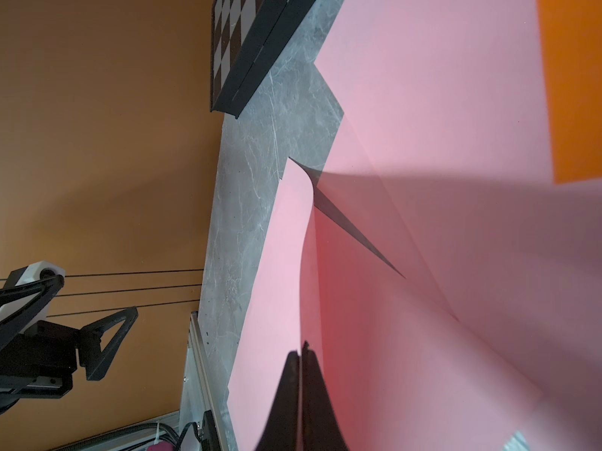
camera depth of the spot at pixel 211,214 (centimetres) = 47.5
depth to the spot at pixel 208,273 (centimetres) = 47.2
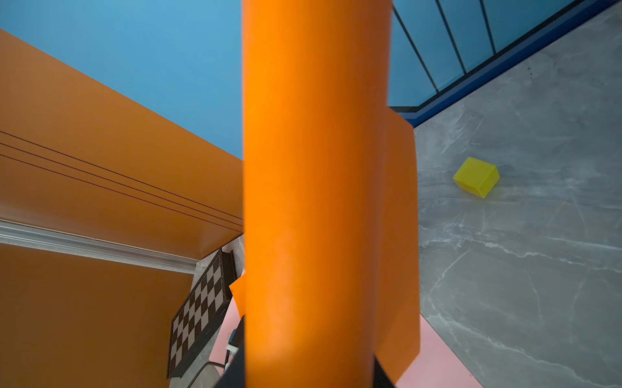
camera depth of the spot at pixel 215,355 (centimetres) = 50.8
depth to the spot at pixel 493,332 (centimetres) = 21.4
